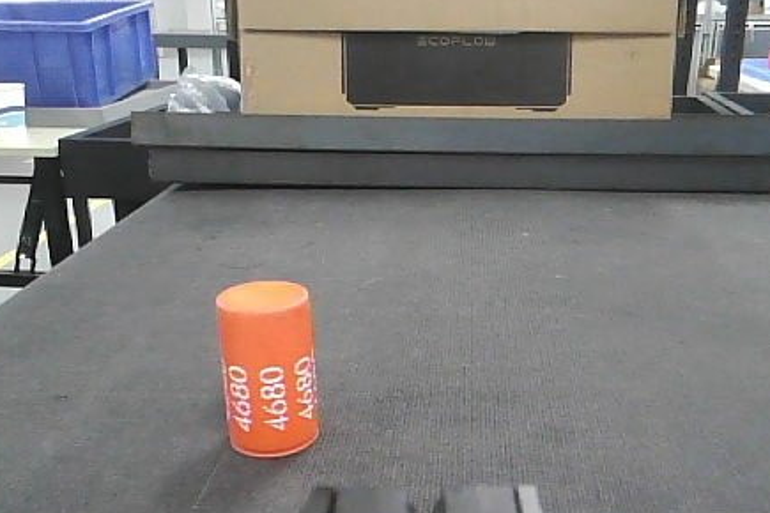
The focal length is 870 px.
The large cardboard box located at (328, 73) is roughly 0.081 meters across.
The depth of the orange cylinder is 0.401 meters.
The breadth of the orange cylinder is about 0.043 meters.
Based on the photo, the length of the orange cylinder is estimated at 0.085 meters.
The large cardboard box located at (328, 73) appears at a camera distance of 0.915 meters.
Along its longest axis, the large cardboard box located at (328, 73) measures 0.458 meters.
